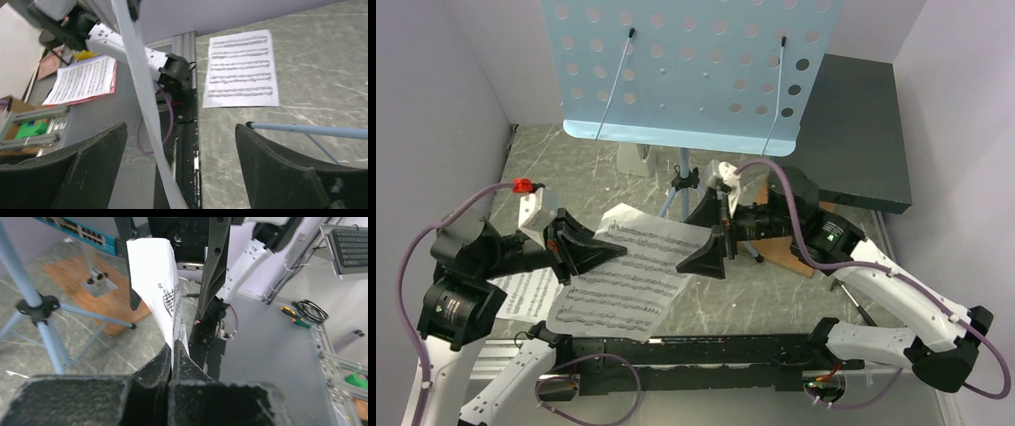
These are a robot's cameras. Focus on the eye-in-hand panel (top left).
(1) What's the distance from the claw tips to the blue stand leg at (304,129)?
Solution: 26.1cm.
